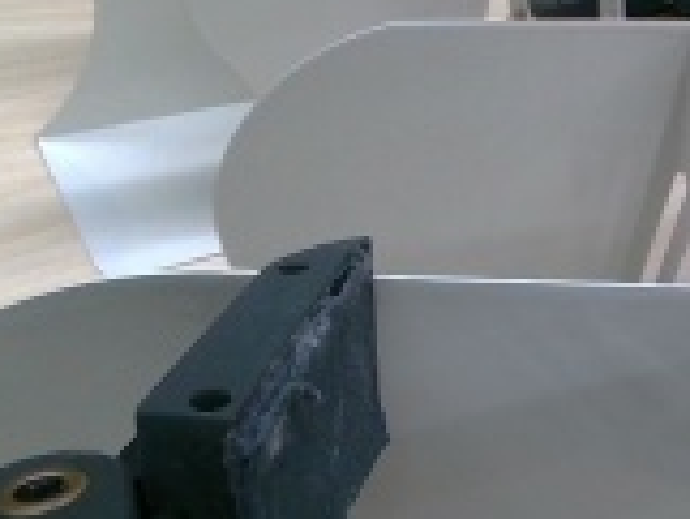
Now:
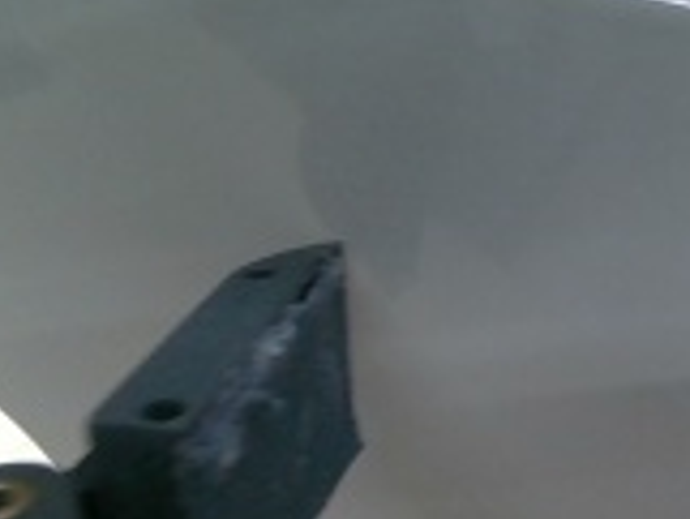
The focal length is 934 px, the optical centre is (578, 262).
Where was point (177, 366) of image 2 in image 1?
on the gripper
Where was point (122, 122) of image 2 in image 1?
hidden
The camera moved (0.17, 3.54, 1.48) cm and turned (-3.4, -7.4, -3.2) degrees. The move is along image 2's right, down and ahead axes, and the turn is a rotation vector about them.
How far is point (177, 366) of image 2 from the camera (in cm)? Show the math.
Same point in image 1: it moves with the camera, so can't triangulate
Depth by eye ≈ 7.2 cm
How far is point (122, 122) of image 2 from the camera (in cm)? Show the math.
Same point in image 1: hidden, so can't triangulate
Depth by eye ≈ 9.0 cm
